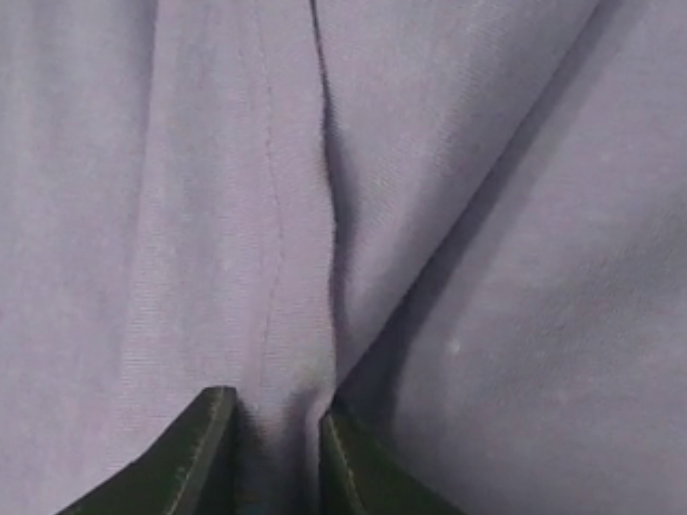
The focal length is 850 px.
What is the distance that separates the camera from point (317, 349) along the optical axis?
13.3 centimetres

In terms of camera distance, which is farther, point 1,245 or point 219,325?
point 1,245

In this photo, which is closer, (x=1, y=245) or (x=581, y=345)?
(x=581, y=345)

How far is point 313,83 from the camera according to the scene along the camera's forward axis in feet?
0.461

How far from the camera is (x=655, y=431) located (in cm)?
13.7

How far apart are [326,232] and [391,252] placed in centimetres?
1.1

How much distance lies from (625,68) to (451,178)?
33 mm

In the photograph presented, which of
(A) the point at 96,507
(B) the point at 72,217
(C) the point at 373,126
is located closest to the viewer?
(A) the point at 96,507

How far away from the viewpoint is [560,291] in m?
0.139

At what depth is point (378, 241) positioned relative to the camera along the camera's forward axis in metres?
0.133

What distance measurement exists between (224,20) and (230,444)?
0.078 metres

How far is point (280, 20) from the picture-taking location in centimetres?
14.8

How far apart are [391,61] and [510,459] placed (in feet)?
0.224

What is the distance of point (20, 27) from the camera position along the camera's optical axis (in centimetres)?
17.7

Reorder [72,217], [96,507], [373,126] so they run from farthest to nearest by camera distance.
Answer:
[72,217]
[373,126]
[96,507]

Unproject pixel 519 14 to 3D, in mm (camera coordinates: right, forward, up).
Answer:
(26, 131, 36)

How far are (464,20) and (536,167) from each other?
27 mm

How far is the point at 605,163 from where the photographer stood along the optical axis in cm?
13.7

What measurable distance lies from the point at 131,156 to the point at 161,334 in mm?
35

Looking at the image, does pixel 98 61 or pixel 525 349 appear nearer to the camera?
pixel 525 349

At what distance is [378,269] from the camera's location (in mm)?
133

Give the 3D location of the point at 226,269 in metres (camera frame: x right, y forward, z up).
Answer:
(-0.021, 0.151, -0.002)

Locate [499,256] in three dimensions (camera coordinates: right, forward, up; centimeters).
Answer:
(2.5, 14.1, 0.0)
